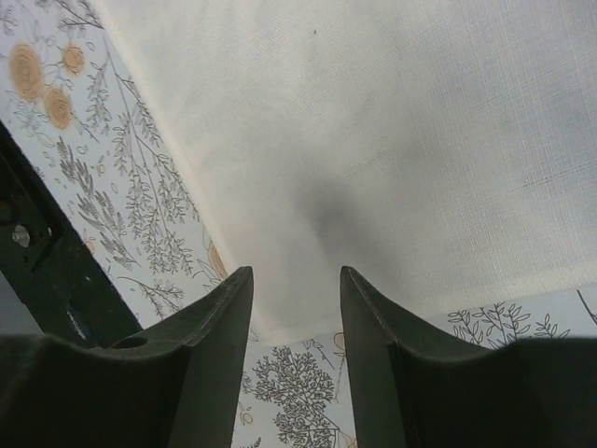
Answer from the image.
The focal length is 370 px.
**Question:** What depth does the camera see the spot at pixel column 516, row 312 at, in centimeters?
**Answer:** 16.1 centimeters

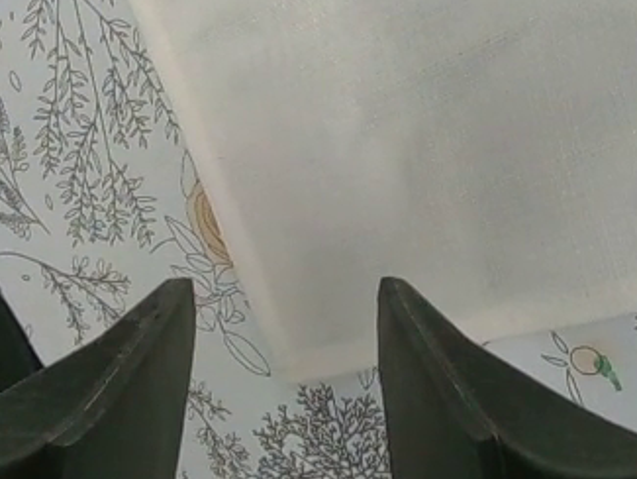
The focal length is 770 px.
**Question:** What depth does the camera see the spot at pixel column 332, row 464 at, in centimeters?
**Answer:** 25.6 centimeters

